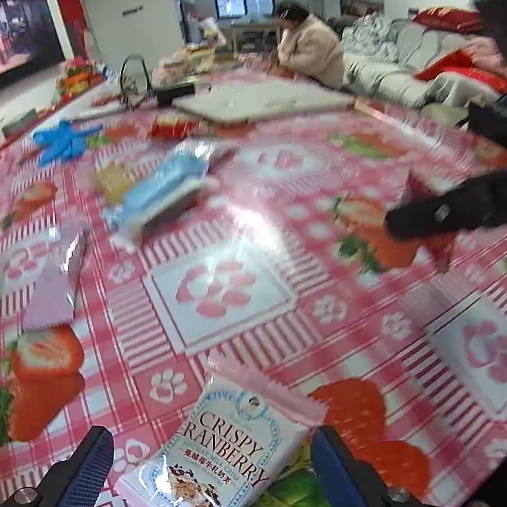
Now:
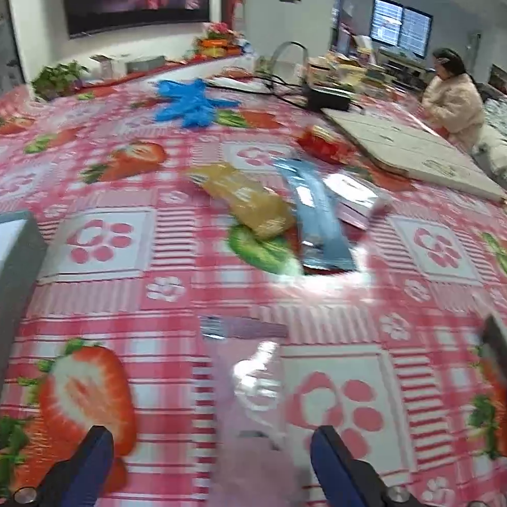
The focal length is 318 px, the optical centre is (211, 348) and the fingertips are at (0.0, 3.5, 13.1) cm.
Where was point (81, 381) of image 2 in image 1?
[38, 342]
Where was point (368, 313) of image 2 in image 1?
[224, 219]
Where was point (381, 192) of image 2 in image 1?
[226, 142]
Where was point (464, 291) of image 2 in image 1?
[313, 177]
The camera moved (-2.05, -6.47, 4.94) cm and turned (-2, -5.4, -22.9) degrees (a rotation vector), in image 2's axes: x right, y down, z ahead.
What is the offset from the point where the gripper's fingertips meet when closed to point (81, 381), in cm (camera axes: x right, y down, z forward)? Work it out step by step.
Match in image 1: (38, 342)
Lens distortion: too large to triangulate
Depth: about 14.0 cm
Right of the camera: about -6.1 cm
Down from the camera: about 1.5 cm
Offset = (right, down, depth) - fingertips = (-6.1, 1.5, 14.0) - (0.0, 3.5, 13.1) = (-6.1, -2.0, 0.9) cm
Between the fingers? no
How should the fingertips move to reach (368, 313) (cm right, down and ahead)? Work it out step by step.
Match in image 1: (224, 219)
Lens distortion: large, but it mostly cancels out here
Without the rotation = (224, 219) rotated by (2, 5.4, 22.9) degrees = (307, 226)
Disparity in y = 226 - 313 = -87 px
Pixels from centre = 226 - 348 = -122 px
Depth = (focal length * move down - pixels from centre * move ahead) / disparity = (318 * (-6.47) - (-122) * 4.94) / (-87) = (-2057.46 - (-602.68)) / (-87) = -1454.78 / (-87) = 16.7 cm
Right of the camera: about 9.1 cm
Down from the camera: about -2.1 cm
Offset = (right, down, depth) - fingertips = (9.1, -2.1, 16.7) - (0.0, 3.5, 13.1) = (9.1, -5.6, 3.6) cm
Between the fingers? no
